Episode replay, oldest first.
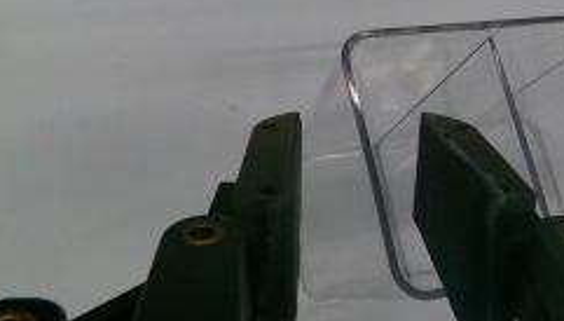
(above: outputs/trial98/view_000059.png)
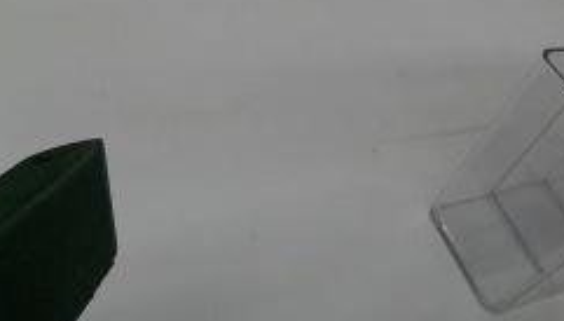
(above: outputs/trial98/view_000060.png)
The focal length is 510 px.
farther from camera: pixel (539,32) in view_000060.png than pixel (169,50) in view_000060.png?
yes
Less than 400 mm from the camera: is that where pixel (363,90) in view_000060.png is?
yes
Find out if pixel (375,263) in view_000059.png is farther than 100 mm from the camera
yes
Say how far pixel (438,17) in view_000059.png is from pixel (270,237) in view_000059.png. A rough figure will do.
It comes to 200 mm.
